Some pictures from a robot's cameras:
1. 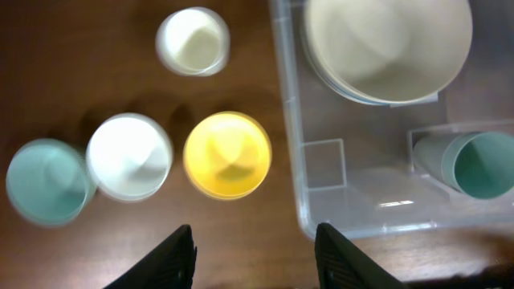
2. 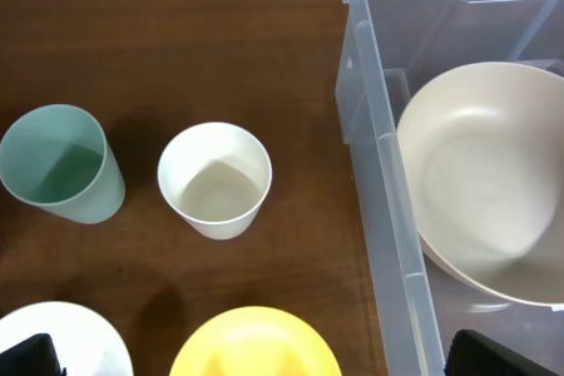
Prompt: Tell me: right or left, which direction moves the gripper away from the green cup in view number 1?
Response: left

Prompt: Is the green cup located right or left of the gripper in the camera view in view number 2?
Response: left

